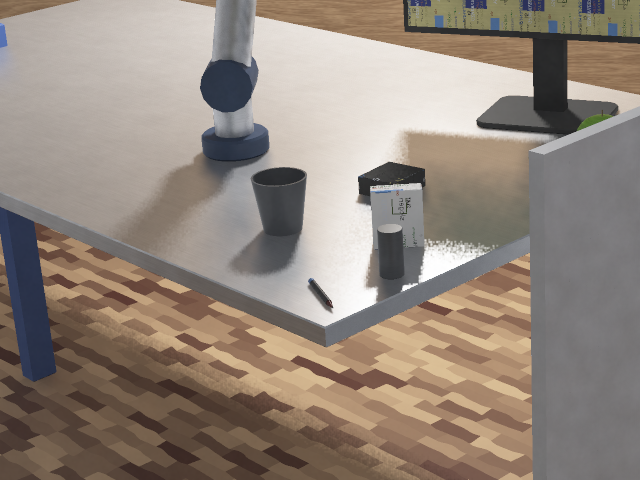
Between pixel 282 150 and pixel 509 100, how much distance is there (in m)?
0.445

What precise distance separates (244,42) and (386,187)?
1.625ft

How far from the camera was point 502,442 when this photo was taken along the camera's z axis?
3.188 meters

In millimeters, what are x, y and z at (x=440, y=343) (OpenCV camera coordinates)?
(301, 259, 3653)

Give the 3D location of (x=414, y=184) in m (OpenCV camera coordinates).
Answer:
(0.133, -0.078, 2.058)

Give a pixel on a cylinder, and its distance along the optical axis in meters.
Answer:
(390,251), 1.957 meters

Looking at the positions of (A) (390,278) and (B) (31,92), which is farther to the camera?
(B) (31,92)

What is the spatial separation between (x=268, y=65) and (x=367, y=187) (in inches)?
32.43

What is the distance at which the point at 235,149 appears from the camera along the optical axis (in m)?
2.459

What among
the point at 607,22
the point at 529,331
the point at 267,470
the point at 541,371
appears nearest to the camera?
the point at 541,371

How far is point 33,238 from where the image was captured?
3.498 metres

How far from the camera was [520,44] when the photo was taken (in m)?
4.635

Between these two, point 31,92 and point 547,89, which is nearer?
point 547,89

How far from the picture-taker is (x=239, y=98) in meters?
2.434

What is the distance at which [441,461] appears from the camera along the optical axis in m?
3.132

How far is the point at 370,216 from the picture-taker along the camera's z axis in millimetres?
2193

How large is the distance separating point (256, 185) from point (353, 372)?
1.488m

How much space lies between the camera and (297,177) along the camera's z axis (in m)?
2.166
